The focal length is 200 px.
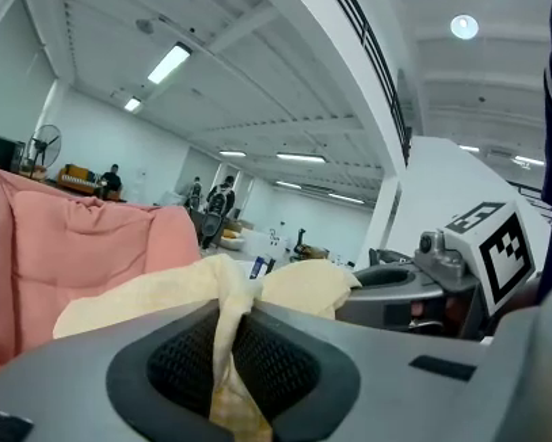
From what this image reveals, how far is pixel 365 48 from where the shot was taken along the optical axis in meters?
2.155

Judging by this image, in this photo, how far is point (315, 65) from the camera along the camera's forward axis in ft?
6.497

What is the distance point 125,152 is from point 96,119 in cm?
113.6

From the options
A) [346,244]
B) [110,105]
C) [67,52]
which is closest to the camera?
[67,52]

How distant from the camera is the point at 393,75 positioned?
3.065 metres

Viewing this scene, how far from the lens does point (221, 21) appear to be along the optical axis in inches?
58.35

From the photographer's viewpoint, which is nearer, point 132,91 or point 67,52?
point 67,52

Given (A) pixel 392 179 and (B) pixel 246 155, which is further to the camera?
(B) pixel 246 155

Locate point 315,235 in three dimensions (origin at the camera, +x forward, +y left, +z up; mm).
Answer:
(6474, -1214, -441)

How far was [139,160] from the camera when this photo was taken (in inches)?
175.26

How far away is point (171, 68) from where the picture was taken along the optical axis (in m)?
1.929

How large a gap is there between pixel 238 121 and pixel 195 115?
1.080 metres

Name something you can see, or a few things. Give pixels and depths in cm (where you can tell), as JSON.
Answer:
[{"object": "cloth", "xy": [232, 372]}, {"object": "seat", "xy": [63, 250], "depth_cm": 30.1}]

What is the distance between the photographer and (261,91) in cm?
264.0

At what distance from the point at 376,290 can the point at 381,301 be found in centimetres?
1.6

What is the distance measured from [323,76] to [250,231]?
4.414 m

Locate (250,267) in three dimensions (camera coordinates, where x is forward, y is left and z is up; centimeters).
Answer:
(174.7, 21.2, -40.5)

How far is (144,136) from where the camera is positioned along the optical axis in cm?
438.8
